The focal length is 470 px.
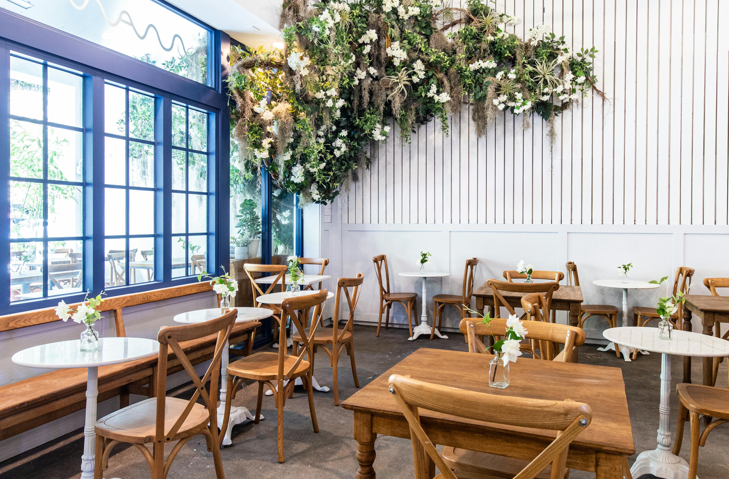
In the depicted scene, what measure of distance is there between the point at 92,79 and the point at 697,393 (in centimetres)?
434

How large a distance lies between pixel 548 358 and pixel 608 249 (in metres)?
3.76

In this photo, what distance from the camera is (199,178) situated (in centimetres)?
455

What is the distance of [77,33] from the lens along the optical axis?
3.34m

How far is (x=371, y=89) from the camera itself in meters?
5.89

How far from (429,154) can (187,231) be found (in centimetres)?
344

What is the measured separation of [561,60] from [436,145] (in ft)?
5.91

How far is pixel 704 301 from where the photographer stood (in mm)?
3768

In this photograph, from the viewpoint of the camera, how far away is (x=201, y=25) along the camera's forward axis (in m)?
4.60

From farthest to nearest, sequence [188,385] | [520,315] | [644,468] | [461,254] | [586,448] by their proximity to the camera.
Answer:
[461,254] → [520,315] → [188,385] → [644,468] → [586,448]

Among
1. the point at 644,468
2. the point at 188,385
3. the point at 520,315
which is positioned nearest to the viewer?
the point at 644,468

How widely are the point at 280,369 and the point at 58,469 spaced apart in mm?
1361

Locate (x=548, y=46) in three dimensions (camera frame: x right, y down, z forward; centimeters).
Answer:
(220, -231, 557)

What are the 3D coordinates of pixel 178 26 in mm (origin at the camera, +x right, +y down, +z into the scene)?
(-1719, -1964, 4312)

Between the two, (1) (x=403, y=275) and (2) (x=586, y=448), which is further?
(1) (x=403, y=275)

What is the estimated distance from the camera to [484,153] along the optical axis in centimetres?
613

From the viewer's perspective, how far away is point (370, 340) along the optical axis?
5.77 metres

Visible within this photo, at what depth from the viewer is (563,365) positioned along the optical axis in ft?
6.61

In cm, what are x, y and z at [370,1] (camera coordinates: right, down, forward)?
(7, -290, 567)

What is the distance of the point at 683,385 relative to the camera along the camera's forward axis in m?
2.62

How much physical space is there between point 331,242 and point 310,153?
1.68m

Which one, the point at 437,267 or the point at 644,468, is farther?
the point at 437,267

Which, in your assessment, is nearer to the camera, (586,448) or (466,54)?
(586,448)
